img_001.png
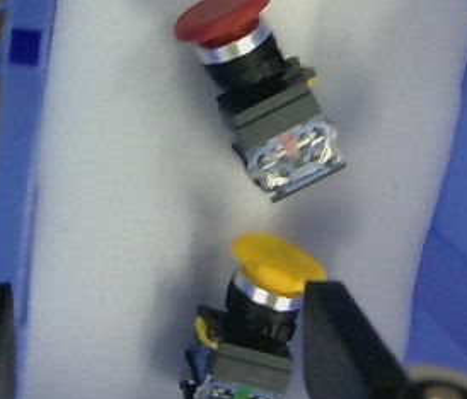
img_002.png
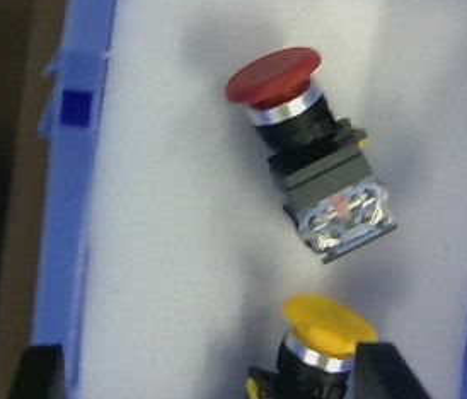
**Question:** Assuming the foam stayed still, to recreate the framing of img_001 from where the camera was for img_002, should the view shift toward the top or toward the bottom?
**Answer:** toward the bottom

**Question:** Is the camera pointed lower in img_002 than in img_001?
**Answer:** no

